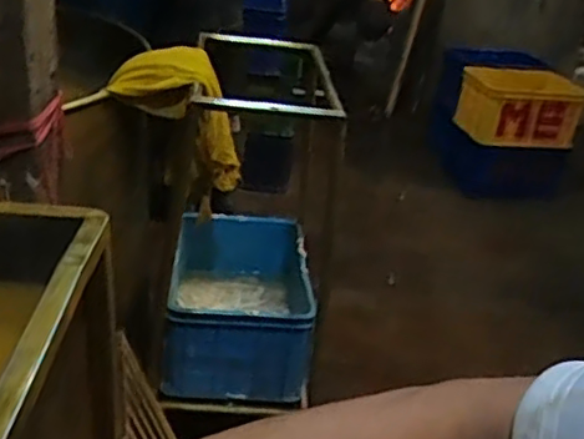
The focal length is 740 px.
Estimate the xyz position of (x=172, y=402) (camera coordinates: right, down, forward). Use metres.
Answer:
(-0.285, 0.435, 1.773)

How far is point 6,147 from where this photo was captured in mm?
1070

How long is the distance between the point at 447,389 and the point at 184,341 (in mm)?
1442

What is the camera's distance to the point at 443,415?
316 millimetres

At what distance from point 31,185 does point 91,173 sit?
523mm

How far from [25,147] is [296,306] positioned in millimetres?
1108

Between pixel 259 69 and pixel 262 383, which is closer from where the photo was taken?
pixel 262 383

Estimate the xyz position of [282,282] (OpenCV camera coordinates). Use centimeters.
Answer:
(-2.8, 17.5, 206.9)

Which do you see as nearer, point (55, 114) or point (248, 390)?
point (55, 114)

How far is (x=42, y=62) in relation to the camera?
1133 mm

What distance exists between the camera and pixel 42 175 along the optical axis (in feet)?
3.76

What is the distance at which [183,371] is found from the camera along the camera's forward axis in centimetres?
175.4

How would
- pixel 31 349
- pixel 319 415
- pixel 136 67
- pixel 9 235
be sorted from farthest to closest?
pixel 136 67 → pixel 9 235 → pixel 31 349 → pixel 319 415

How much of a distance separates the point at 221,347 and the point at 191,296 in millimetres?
324

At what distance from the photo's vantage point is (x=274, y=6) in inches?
112.43

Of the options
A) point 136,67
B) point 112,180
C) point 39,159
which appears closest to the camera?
point 39,159

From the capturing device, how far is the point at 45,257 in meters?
1.01

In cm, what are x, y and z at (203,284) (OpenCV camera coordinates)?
(-24.1, 17.8, 203.0)

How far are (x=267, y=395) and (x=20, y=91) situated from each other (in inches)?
40.70

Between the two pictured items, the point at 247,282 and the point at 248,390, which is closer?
the point at 248,390

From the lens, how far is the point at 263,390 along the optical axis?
5.968ft

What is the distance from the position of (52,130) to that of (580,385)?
102.9 cm

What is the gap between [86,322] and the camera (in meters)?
1.01
